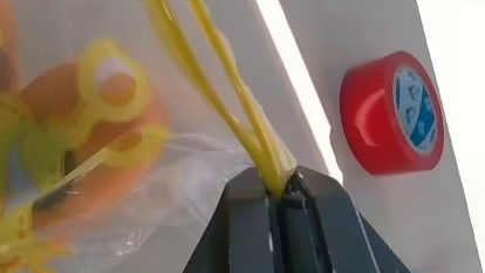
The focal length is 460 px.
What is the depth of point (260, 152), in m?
0.086
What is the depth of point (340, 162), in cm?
40.4
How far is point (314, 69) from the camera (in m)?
0.405
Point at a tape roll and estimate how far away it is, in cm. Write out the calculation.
Pixel: (391, 111)
Edge pixels: (380, 59), (403, 172)
Apparent span = √((403 − 380)² + (172 − 59)²) = 115 px
Physical span ≈ 10.5 cm
Distance from the camera = focal length × physical span / apparent span = 460 × 10.5 / 115 = 42.0 cm
